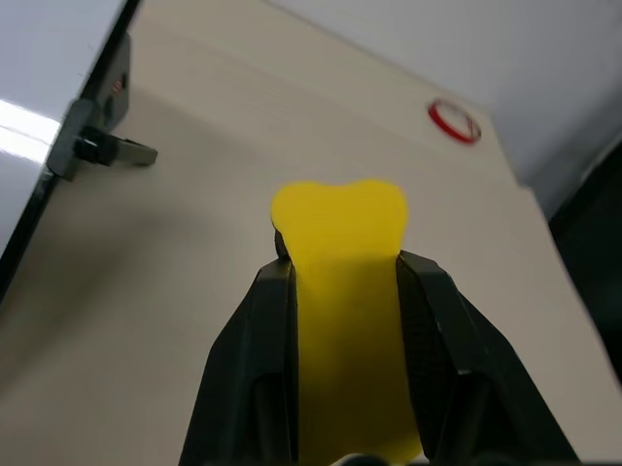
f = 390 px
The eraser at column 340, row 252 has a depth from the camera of 9.5 centimeters.
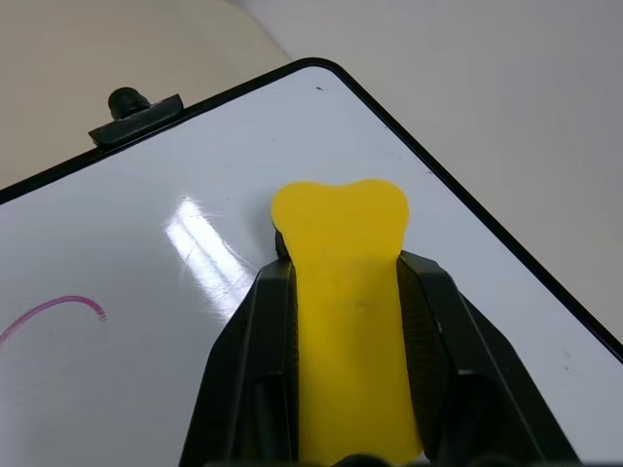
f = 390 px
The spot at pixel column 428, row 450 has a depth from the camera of 7.2 centimeters.
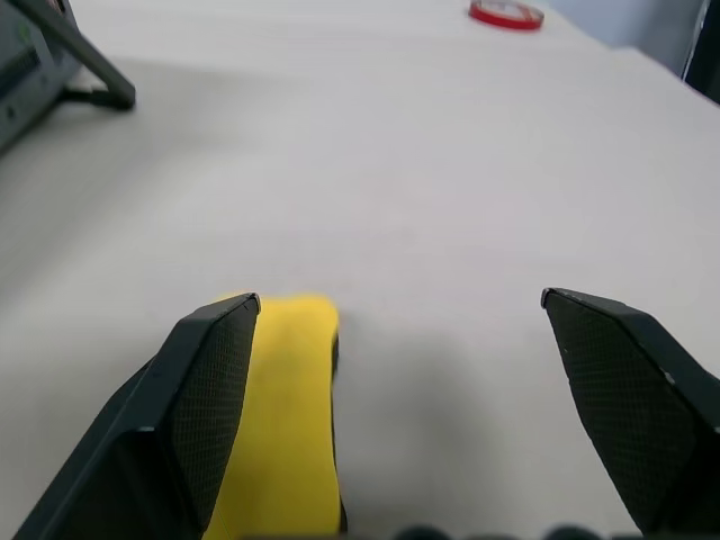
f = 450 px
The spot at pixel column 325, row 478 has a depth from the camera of 10.1 centimeters.
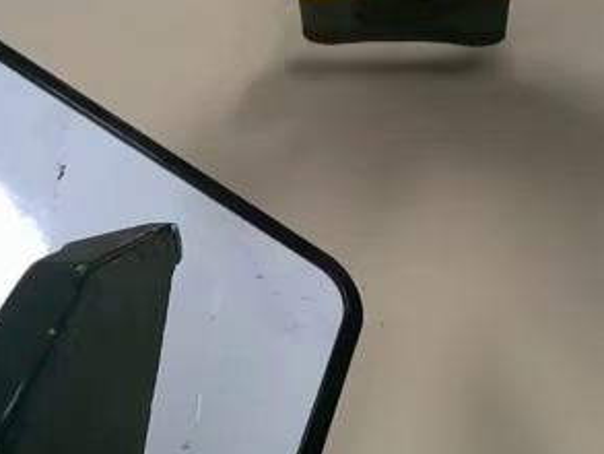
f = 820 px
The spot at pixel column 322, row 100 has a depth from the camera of 28.4 centimeters.
